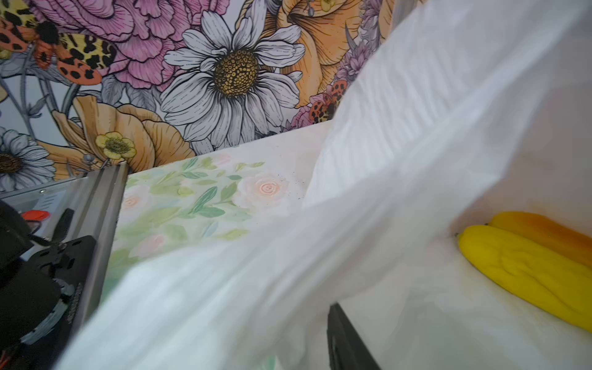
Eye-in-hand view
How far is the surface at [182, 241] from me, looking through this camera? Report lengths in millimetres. roughly 284mm
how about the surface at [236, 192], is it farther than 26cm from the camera yes
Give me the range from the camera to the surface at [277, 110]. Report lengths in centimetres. roughly 53.8cm
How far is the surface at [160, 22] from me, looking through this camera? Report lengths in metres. roughly 0.360m
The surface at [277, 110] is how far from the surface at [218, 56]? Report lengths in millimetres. roughly 173mm
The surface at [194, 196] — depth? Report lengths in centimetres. roughly 35.3cm
